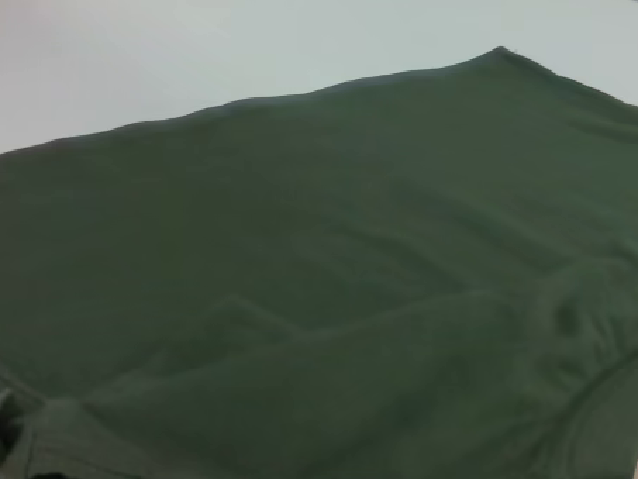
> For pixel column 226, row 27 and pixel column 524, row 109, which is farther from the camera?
Pixel column 226, row 27, it's more distant.
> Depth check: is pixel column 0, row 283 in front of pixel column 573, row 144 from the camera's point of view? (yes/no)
Yes.
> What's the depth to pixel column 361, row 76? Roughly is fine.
Roughly 648 mm.
